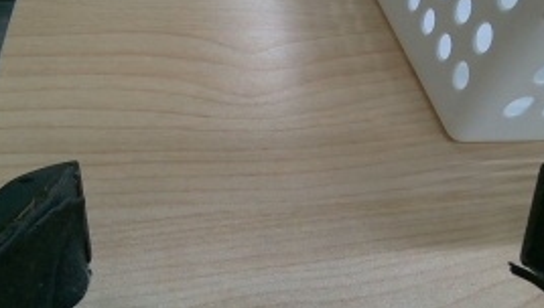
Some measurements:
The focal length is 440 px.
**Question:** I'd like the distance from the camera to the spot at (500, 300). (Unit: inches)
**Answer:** 4.9 inches

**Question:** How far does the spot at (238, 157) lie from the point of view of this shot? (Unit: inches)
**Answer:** 5.6 inches

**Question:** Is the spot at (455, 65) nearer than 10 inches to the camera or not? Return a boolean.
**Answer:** True

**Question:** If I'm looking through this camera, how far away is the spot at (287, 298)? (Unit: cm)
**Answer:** 11.6 centimeters

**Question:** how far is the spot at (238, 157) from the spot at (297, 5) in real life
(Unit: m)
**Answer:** 0.094 meters

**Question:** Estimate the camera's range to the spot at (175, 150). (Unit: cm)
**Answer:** 14.1 centimeters

